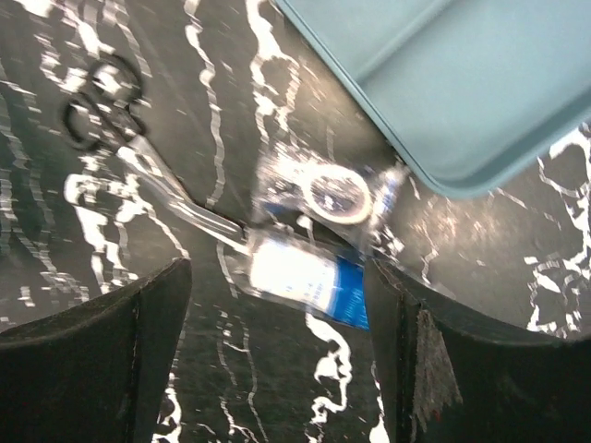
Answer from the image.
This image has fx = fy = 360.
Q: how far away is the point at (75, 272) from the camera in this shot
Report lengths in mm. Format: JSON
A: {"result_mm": 248}
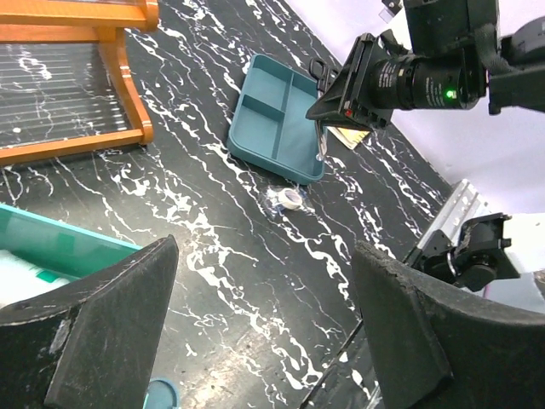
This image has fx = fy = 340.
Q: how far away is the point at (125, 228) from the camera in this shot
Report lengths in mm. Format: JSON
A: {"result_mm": 376}
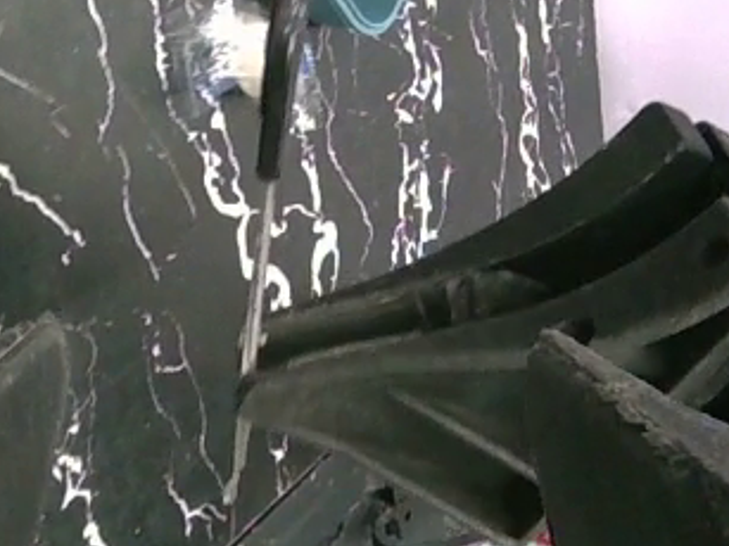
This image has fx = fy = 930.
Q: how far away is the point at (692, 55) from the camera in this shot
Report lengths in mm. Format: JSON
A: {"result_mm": 681}
